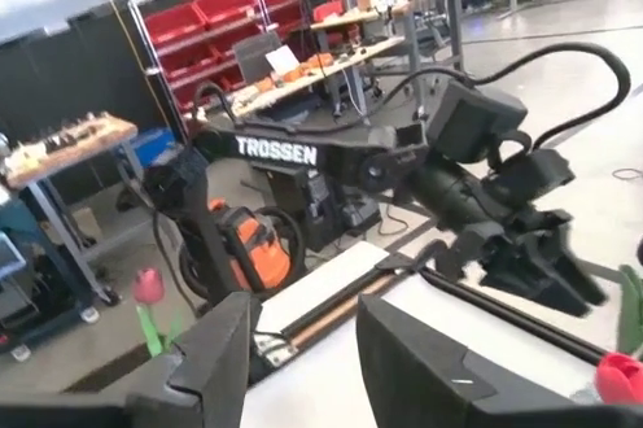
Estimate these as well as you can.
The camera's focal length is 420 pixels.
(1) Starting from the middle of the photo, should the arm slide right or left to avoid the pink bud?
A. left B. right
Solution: B.
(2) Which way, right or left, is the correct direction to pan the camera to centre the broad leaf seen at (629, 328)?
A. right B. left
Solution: A.
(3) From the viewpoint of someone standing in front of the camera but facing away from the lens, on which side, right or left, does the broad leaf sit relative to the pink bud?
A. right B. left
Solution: A.
